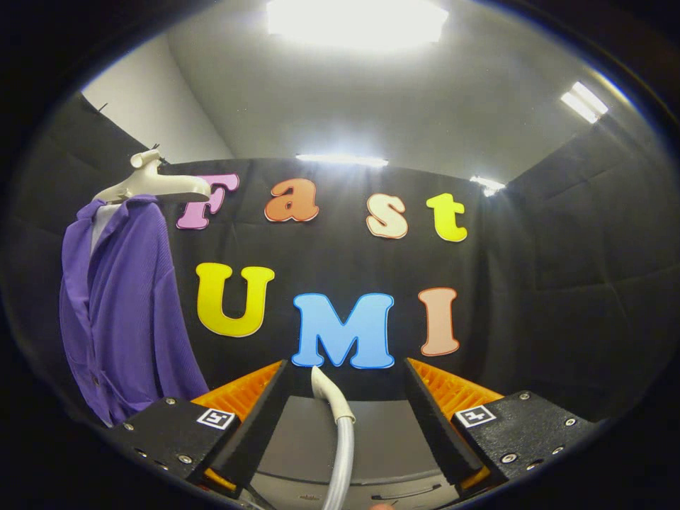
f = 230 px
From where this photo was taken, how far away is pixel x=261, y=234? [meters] Approx. 0.898 meters.
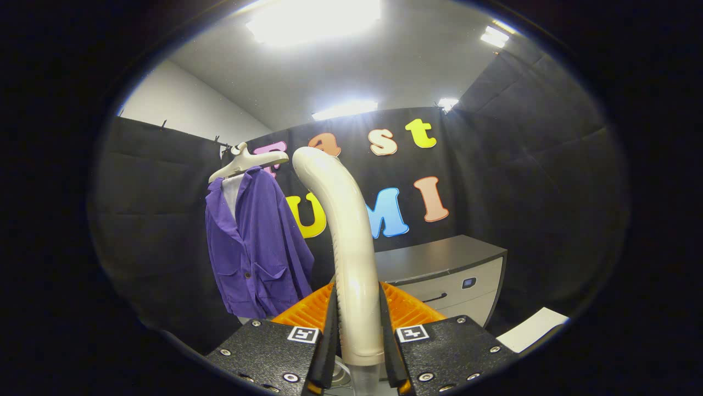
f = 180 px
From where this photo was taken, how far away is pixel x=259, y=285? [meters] Approx. 0.439 meters.
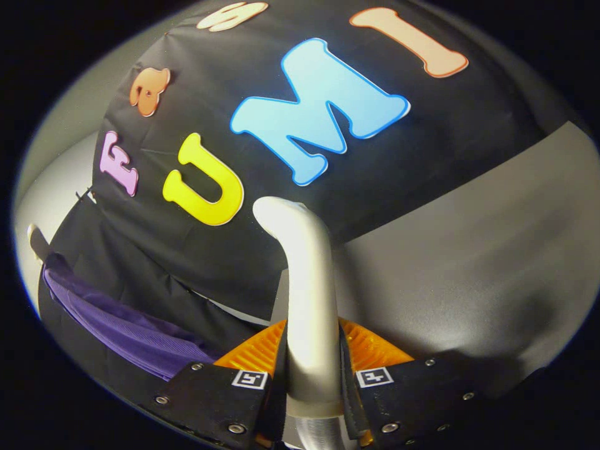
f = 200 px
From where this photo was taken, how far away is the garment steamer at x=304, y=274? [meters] Approx. 0.126 meters.
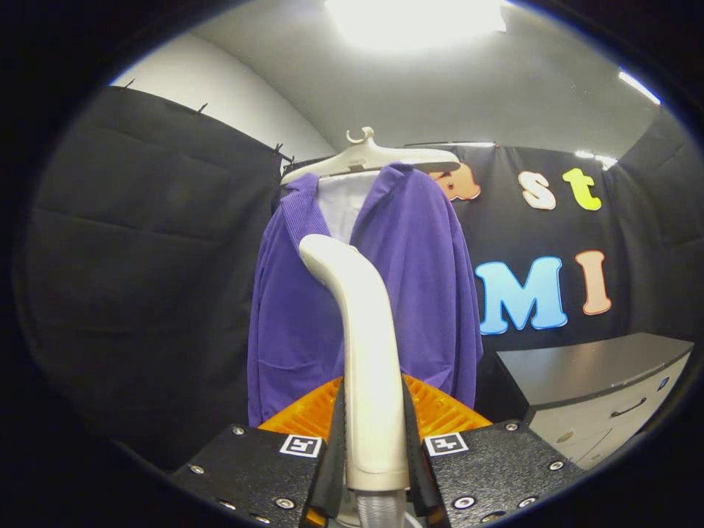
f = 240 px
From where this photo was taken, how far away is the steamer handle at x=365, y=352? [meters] Approx. 0.115 meters.
